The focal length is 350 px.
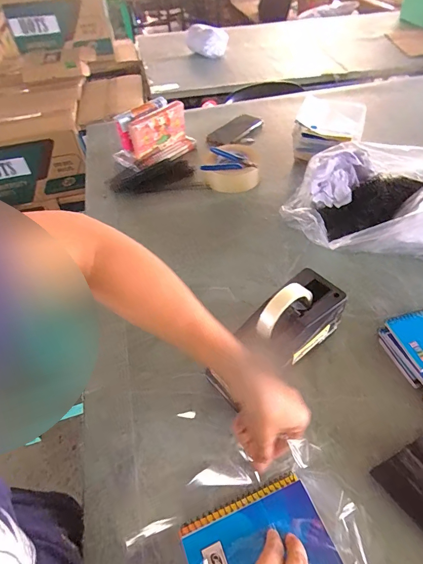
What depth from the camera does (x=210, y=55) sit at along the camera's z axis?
199.6cm

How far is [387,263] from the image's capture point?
25.05 inches

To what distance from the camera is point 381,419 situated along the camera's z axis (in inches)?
18.04

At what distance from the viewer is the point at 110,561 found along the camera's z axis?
0.382 m

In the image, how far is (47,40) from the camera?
2.083 meters

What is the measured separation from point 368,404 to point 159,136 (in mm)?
771

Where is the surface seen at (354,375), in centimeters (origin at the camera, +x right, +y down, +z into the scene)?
(20.3, 13.3, 49.9)

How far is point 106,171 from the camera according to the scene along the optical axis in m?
0.929

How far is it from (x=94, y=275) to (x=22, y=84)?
2284 mm

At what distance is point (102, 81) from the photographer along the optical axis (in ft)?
6.205

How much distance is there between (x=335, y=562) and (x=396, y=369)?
0.887 ft

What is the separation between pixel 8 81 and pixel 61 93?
2.040 ft

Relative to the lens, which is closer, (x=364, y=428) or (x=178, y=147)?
(x=364, y=428)

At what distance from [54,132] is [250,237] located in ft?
3.864

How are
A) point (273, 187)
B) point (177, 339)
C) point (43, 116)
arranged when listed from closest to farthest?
point (177, 339) < point (273, 187) < point (43, 116)

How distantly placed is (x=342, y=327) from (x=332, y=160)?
345 millimetres

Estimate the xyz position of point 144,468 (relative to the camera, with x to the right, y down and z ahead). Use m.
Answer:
(-0.082, 0.229, 0.440)

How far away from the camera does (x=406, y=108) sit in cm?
106.7

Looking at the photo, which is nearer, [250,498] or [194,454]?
[250,498]

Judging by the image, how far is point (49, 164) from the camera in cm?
152.1

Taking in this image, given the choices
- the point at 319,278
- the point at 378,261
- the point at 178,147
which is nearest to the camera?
the point at 319,278

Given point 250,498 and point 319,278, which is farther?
point 319,278

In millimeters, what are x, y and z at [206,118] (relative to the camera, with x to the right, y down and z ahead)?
(-15, -519, 1103)
